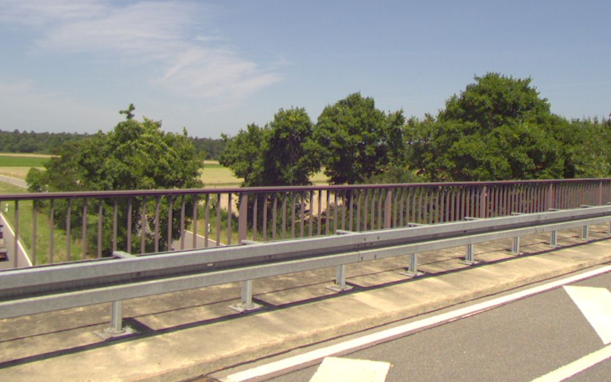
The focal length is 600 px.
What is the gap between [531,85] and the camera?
43.7 m

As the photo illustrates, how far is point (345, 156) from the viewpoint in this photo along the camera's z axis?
49.8m

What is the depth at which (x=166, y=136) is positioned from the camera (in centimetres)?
3329

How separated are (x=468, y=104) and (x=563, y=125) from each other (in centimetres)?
641

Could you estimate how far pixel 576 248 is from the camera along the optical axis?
33.1ft

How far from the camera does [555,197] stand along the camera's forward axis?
40.8 ft

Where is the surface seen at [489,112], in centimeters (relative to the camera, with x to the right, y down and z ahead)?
(1240, -518, 4124)

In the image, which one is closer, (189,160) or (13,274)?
(189,160)

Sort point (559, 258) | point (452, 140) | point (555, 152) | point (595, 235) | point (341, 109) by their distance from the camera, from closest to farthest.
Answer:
point (559, 258) → point (595, 235) → point (555, 152) → point (452, 140) → point (341, 109)

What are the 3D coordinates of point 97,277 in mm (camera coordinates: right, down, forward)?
(-12770, 5054, 36831)

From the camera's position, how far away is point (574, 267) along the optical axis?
28.4ft

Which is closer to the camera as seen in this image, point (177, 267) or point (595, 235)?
point (595, 235)

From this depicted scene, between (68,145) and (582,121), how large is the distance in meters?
41.1

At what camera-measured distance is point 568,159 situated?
132ft

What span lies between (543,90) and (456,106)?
23.2 ft

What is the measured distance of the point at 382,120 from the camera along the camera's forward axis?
5006cm

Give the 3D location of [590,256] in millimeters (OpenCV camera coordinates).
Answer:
(4376, 951, 9531)

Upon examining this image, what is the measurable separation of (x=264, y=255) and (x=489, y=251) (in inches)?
1445

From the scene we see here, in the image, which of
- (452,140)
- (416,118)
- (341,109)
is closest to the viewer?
(452,140)

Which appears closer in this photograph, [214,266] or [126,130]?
[126,130]

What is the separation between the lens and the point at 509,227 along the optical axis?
28.0 feet

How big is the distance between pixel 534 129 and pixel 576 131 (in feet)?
12.5

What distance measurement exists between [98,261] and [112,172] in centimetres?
680
